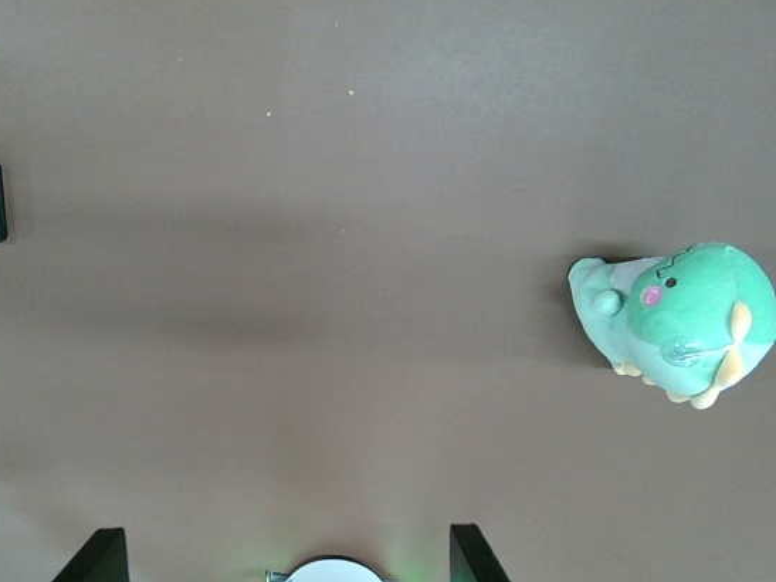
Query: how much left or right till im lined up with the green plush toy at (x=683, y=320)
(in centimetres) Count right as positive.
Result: 29.0
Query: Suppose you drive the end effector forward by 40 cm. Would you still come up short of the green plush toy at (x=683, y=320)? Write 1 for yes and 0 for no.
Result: 0
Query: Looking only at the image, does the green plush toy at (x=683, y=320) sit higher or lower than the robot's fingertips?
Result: higher
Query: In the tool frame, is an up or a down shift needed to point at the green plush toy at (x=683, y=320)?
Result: up
